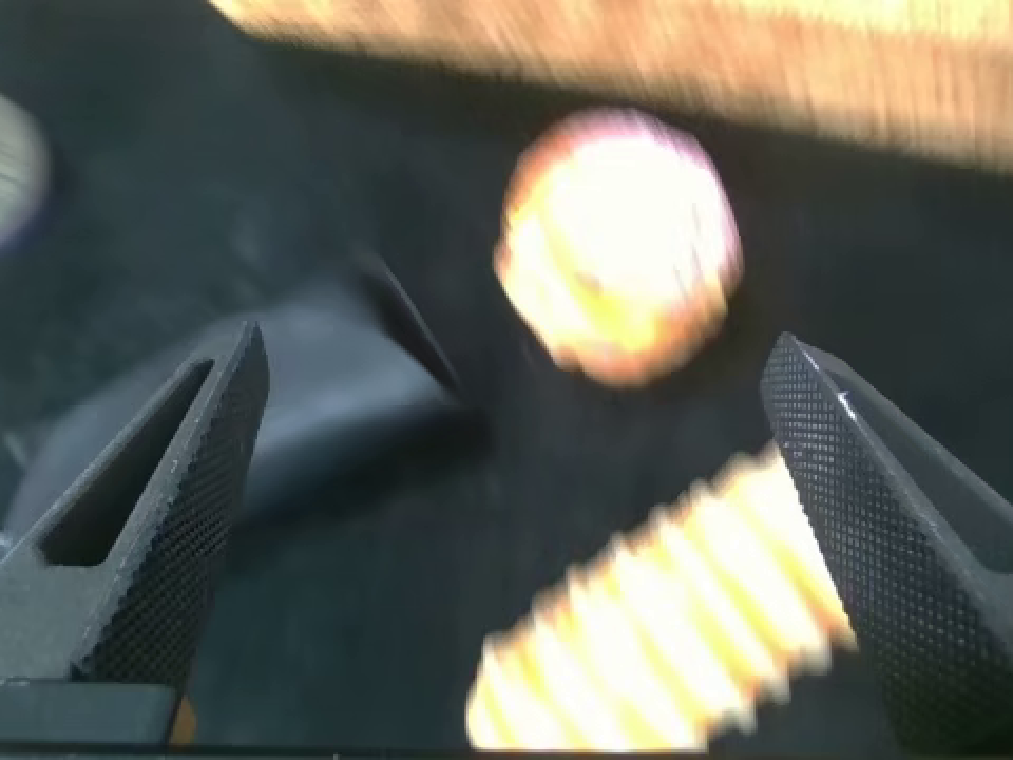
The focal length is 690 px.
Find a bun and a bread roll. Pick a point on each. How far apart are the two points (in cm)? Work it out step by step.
Bun: pixel (615, 241), depth ≈ 19.4 cm
Bread roll: pixel (680, 621), depth ≈ 20.4 cm
Difference across the image ≈ 11.3 cm
Depth difference = 20.4 - 19.4 = 1.0 cm
Distance = √(difference across the image² + depth difference²) = √(11.3² + 1.0²) = 11.3 cm
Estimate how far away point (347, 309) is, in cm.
23.9
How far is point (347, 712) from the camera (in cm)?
25.1
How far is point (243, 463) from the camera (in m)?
0.114
